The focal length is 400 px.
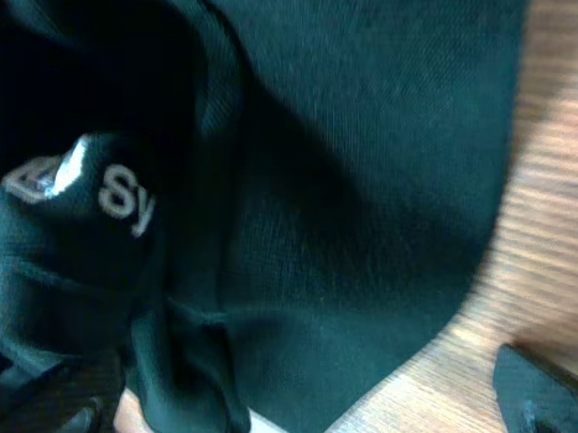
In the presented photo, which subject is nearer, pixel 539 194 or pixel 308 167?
pixel 539 194

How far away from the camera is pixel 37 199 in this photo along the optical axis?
0.087 meters

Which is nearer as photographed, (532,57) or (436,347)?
(532,57)

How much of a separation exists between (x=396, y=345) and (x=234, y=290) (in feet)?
0.162

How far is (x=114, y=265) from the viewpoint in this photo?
0.096m

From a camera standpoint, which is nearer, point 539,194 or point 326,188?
point 539,194

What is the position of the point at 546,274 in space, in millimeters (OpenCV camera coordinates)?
(52, 12, 77)

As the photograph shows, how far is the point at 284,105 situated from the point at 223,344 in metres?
0.089

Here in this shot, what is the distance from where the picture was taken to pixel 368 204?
94mm

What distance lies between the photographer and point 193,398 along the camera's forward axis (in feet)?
0.462

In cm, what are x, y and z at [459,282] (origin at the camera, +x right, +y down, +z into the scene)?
(4.0, 1.5, 9.0)

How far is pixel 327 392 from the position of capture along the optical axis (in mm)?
140

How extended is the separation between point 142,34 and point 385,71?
0.060 m

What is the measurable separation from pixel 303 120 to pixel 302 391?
0.325ft

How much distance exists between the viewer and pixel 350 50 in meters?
0.080

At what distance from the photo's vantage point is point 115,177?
0.310ft

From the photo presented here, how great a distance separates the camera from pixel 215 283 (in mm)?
121

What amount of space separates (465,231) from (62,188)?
8.7 centimetres

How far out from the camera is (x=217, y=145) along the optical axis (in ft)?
0.340

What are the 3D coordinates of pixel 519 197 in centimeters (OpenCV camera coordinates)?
(4.4, -0.4, 7.4)
